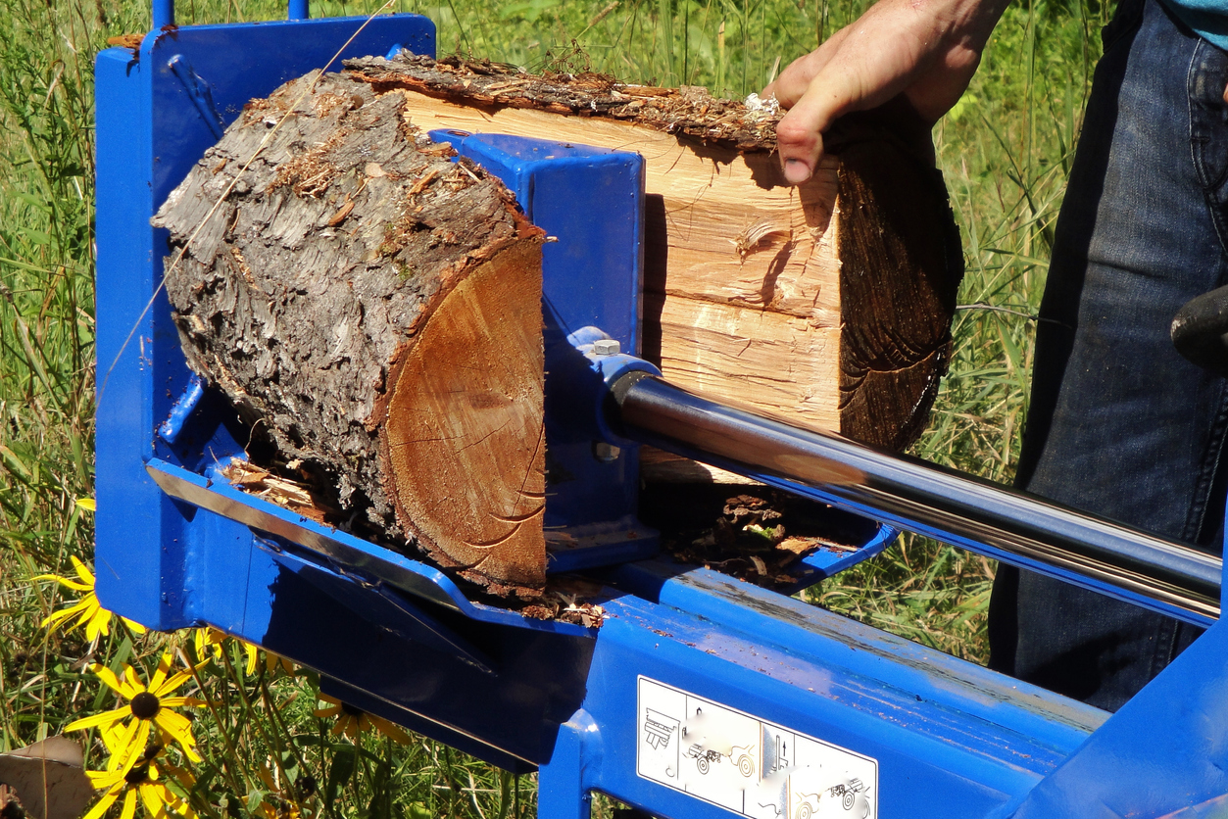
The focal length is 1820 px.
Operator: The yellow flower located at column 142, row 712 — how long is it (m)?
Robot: 0.10 metres
